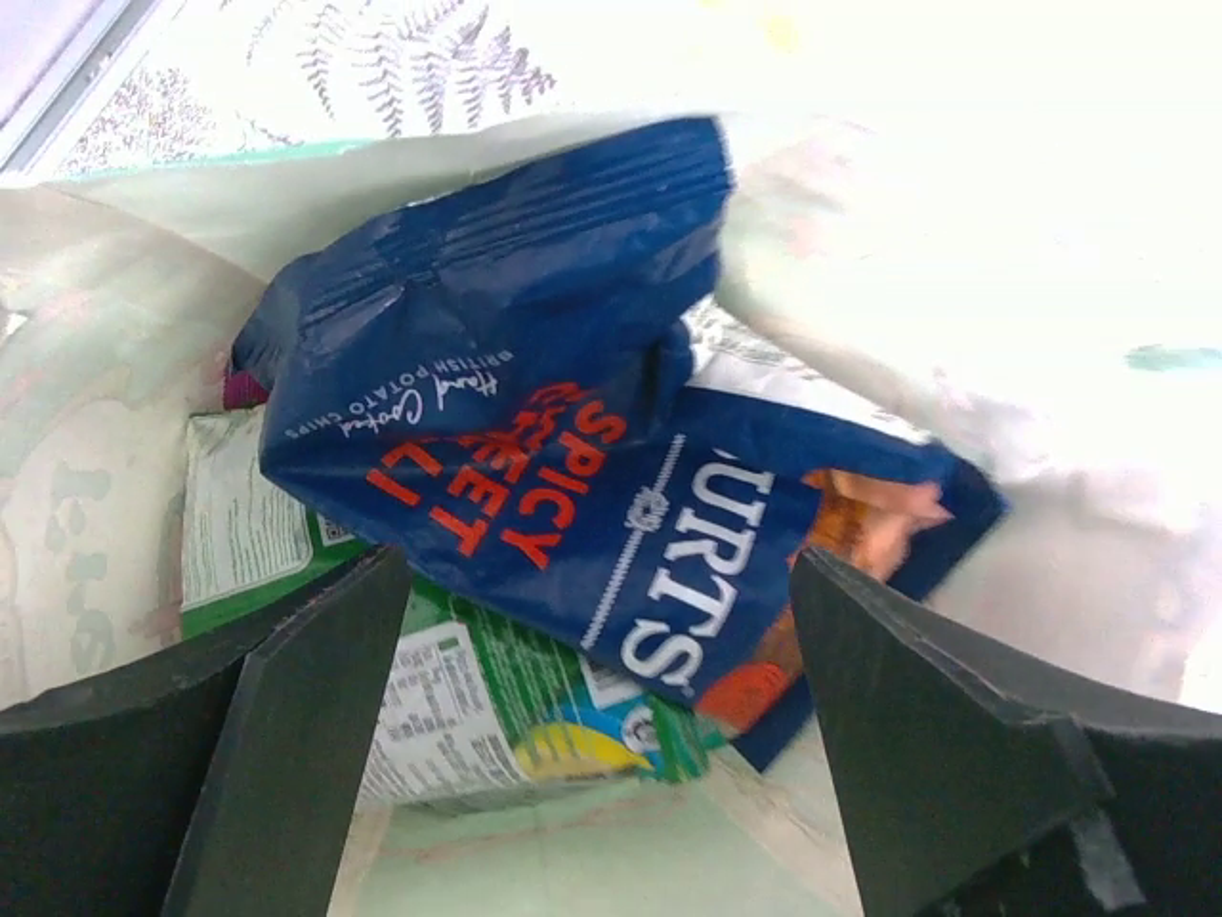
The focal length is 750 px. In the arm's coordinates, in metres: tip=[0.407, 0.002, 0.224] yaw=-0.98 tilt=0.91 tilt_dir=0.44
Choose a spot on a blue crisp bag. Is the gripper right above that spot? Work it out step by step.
Blue crisp bag: pixel (472, 411)
Going straight down, the gripper lands at: (518, 516)
Error right in the picture ≈ -0.025 m
Error up in the picture ≈ 0.031 m
Picture right, in the arm's axes = (cos(yaw), sin(yaw)) = (cos(-0.98), sin(-0.98)) = (0.557, -0.830)
Picture up, in the arm's axes = (-sin(yaw), cos(yaw)) = (0.830, 0.557)
Move = error right × picture right + error up × picture up = -0.025 × (0.557, -0.830) + 0.031 × (0.830, 0.557) = (0.012, 0.038) m
New position = tip + move = (0.407, 0.002) + (0.012, 0.038) = (0.419, 0.040) m
Length of the move = √(0.012² + 0.038²) = 0.040 m
Lined up (within 0.02 m)? 0.040 ≥ 0.02, so no
